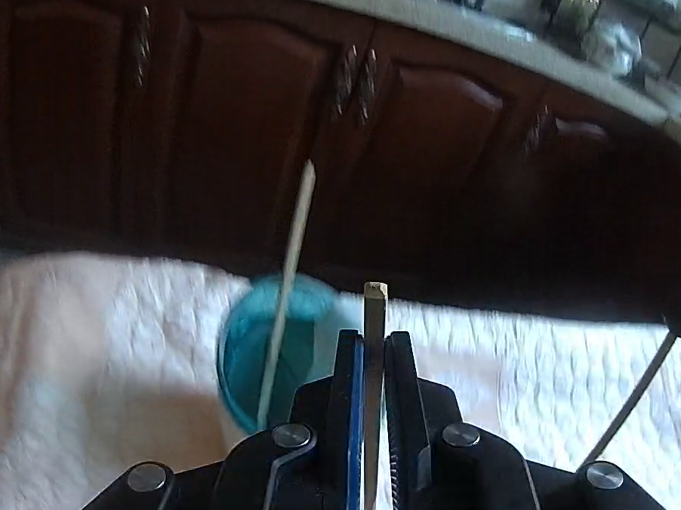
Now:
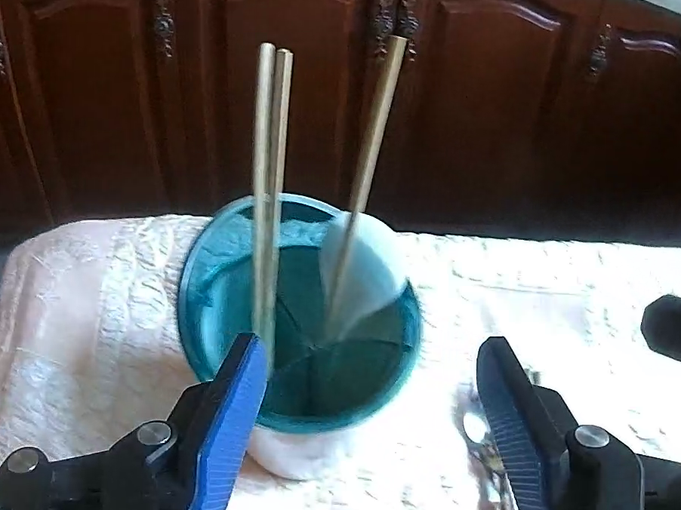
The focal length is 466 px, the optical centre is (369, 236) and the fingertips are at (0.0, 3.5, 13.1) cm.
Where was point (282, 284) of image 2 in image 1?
[286, 343]
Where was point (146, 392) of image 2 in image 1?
[149, 419]
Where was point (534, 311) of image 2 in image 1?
[460, 368]
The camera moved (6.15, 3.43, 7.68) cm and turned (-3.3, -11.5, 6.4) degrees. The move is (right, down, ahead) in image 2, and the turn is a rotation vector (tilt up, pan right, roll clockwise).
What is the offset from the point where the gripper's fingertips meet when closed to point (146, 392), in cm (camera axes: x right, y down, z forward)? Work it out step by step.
In image 1: (149, 419)
Lens distortion: large, but it has little effect on this depth
Corrected for the turn = (149, 419) rotated by (3.3, 11.5, -6.4) degrees = (276, 394)
Disparity in x = 276 - 146 = 130 px
Pixels from centre = 276 - 369 = -93 px
Depth = (focal length * move right - pixels from centre * move ahead) / disparity = (466 * 6.15 - (-93) * 7.68) / 130 = (2865.9 - (-714.24)) / 130 = 3580.14 / 130 = 27.5 cm
Right of the camera ~ -14.9 cm
Down from the camera ~ 10.5 cm
From the fingertips = (right, down, depth) - fingertips = (-14.9, 10.5, 27.5) - (0.0, 3.5, 13.1) = (-14.9, 7.0, 14.4) cm
Would closing now pinch that exact spot? no
